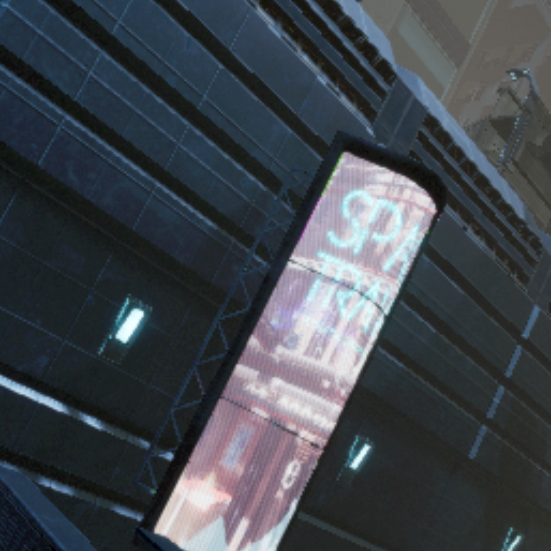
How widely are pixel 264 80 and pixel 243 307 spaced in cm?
327

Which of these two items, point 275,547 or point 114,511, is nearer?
point 114,511

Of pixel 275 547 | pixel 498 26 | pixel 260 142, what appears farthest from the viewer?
pixel 498 26

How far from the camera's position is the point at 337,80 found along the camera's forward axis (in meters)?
11.6

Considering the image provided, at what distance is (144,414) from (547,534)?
1237 cm

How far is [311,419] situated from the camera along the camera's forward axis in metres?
11.7

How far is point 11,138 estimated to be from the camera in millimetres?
7667

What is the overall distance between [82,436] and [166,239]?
2855mm

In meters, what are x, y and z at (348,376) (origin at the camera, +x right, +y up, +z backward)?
(1.17, -1.74, -11.86)

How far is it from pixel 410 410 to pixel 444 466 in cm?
212

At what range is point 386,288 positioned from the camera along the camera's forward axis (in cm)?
1232

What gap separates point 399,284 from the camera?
1175 cm

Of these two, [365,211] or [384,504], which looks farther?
[384,504]

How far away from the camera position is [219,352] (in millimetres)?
10281

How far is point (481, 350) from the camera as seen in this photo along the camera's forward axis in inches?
560

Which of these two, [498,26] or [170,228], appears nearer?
[170,228]

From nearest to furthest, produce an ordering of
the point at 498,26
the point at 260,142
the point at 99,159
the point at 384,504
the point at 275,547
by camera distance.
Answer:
the point at 99,159 < the point at 260,142 < the point at 275,547 < the point at 384,504 < the point at 498,26

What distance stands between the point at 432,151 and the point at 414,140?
3.03 ft

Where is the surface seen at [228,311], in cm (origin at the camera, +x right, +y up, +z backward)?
(-76, -57, -1029)

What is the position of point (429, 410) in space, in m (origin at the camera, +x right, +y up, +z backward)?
(2.84, -2.60, -13.43)

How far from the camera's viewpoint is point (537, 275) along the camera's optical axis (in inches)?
628

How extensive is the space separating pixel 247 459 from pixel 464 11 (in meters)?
34.7

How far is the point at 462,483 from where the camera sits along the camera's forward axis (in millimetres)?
14849
